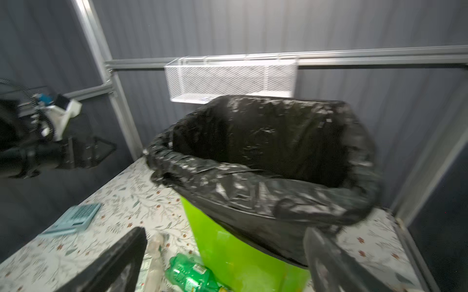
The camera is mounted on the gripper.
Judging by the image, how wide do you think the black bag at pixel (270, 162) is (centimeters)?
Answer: The black bag at pixel (270, 162) is approximately 32.0 cm in width.
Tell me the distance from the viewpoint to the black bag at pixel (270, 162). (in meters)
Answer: Along the camera's viewing axis, the black bag at pixel (270, 162) is 0.477 m out.
